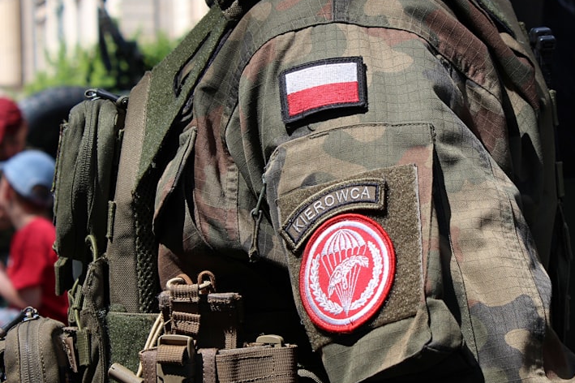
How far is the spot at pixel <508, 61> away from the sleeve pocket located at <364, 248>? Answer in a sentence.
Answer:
The vector from the spot at pixel <508, 61> to the sleeve pocket located at <364, 248> has a length of 0.9 ft.
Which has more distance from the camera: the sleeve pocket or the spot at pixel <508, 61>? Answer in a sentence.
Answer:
Of the spot at pixel <508, 61> and the sleeve pocket, the one farther from the camera is the spot at pixel <508, 61>.
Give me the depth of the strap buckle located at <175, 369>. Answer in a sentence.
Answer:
The strap buckle located at <175, 369> has a depth from the camera of 4.1 ft.
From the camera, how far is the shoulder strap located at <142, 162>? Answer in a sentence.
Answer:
Seen from the camera, the shoulder strap located at <142, 162> lies at a depth of 4.3 ft.
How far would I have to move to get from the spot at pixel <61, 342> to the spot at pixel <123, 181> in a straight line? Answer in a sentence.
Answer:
The vector from the spot at pixel <61, 342> to the spot at pixel <123, 181> has a length of 0.6 ft.
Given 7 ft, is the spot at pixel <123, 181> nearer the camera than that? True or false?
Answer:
true
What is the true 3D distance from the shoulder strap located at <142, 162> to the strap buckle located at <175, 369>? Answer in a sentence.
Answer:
Between the shoulder strap located at <142, 162> and the strap buckle located at <175, 369>, the distance is 0.6 ft.
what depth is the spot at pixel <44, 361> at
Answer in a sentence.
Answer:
In this image, the depth of the spot at pixel <44, 361> is roughly 4.6 ft.
